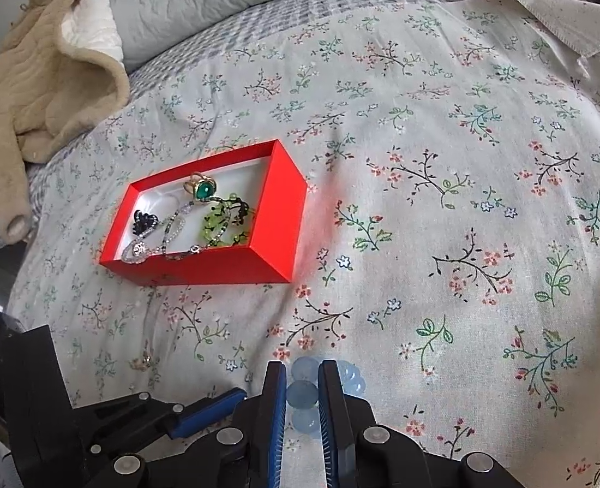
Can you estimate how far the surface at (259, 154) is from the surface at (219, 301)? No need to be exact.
119 mm
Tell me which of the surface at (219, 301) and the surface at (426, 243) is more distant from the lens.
the surface at (219, 301)
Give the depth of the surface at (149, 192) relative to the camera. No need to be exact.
313 mm
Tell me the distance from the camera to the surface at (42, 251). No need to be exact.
502 mm
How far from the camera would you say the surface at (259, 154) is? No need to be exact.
255 mm
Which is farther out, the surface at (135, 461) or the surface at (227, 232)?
the surface at (227, 232)
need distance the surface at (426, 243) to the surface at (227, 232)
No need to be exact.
139 mm
